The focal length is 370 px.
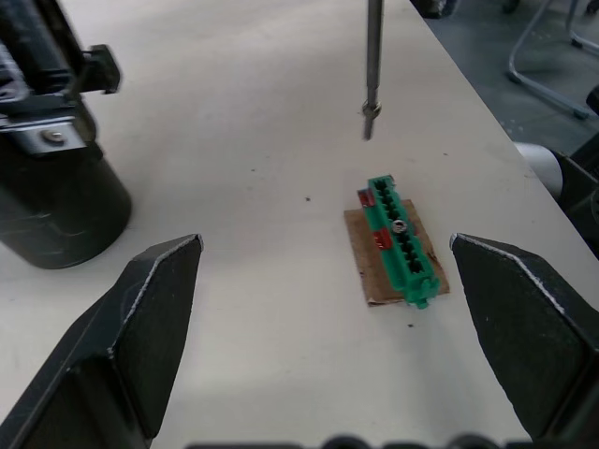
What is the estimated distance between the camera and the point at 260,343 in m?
0.123

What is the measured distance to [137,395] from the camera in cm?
6.4

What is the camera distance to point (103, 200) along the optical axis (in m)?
0.142

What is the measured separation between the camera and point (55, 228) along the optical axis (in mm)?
129

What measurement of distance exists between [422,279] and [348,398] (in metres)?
0.044

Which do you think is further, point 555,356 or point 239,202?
point 239,202

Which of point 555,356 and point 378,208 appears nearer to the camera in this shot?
point 555,356

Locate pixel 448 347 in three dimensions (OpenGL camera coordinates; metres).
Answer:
(0.047, -0.039, -0.117)

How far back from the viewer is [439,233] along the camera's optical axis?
5.64 inches

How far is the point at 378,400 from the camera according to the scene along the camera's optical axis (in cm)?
11.0

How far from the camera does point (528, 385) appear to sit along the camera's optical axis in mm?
70

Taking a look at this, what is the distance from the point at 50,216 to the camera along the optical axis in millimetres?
124

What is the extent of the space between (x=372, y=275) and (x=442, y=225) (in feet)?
0.119

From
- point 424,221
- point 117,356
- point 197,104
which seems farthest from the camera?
point 197,104

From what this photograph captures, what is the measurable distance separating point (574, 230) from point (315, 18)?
8.59 inches

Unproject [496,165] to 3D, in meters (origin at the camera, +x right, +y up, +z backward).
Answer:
(0.088, 0.026, -0.163)

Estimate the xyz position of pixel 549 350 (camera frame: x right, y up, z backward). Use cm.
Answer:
(4.4, -2.2, -6.5)

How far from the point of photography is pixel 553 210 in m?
0.146

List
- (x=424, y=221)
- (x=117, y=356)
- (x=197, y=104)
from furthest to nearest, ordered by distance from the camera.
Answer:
(x=197, y=104), (x=424, y=221), (x=117, y=356)

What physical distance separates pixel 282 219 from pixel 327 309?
0.044m

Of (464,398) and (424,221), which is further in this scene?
(424,221)

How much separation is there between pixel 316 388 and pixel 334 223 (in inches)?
2.53

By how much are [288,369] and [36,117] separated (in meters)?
0.102
